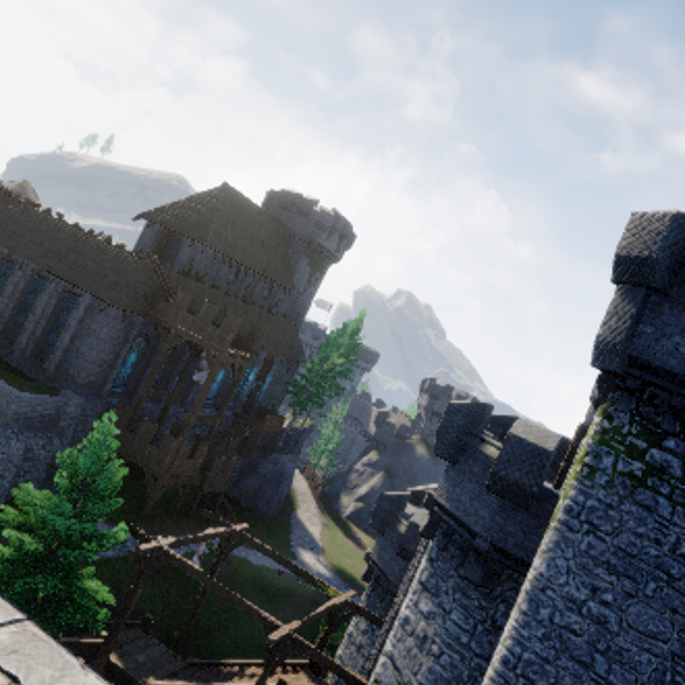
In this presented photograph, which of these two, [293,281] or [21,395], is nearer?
[21,395]

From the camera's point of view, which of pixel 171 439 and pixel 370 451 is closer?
pixel 171 439

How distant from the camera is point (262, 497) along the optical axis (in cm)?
6113

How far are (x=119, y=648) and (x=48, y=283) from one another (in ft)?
78.4

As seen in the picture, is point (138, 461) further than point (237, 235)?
No

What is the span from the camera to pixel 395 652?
71.5ft

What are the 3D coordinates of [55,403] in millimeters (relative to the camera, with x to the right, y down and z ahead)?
(-16272, 3332, 39703)

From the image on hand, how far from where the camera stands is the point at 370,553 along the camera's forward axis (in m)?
35.0

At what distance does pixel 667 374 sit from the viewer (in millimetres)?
14346

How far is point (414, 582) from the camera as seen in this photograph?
22.5 meters

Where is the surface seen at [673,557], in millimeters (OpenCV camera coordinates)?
(7168, 4584, 14227)

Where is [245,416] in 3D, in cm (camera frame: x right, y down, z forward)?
(-804, 610, 5838)

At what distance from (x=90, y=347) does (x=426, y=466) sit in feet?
145

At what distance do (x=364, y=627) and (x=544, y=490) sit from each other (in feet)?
60.1

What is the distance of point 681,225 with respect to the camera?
47.0 ft

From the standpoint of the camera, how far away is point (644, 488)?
14.6 metres

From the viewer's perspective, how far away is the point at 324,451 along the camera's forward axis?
3071 inches

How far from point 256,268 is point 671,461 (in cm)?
4664

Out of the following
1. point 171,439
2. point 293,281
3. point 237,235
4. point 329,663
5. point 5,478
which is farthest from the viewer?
point 293,281

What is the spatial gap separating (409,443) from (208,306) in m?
42.4

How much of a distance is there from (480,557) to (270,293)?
149 ft

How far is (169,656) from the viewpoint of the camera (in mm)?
30277

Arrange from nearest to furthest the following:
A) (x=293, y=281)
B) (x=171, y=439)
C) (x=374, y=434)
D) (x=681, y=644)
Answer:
(x=681, y=644) → (x=171, y=439) → (x=293, y=281) → (x=374, y=434)
